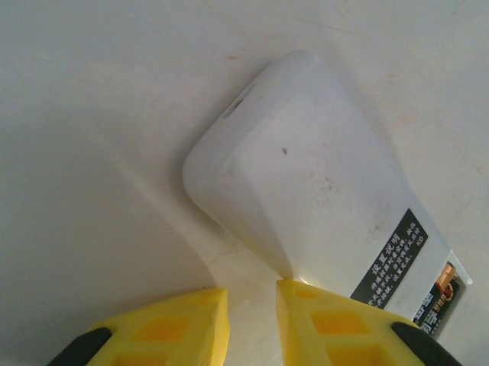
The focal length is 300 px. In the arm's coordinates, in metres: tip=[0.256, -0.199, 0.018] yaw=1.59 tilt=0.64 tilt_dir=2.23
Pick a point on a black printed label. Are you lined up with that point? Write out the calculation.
Black printed label: pixel (377, 286)
Spot straight below the gripper: (245, 291)
Gap right in the picture ≈ 0.036 m
Gap up in the picture ≈ 0.000 m
Picture right, in the arm's axes = (cos(yaw), sin(yaw)) = (cos(1.59), sin(1.59)) = (-0.019, 1.000)
Picture up, in the arm's axes = (-sin(yaw), cos(yaw)) = (-1.000, -0.019)
Move = gap right · picture right + gap up · picture up = 0.036 · (-0.019, 1.000) + 0.000 · (-1.000, -0.019) = (-0.001, 0.036) m
Goal = tip + move = (0.256, -0.199) + (-0.001, 0.036) = (0.255, -0.163) m
Length of the move = √((-0.001)² + 0.036²) = 0.036 m
Lined up (within 0.02 m)? 0.036 ≥ 0.02, so no
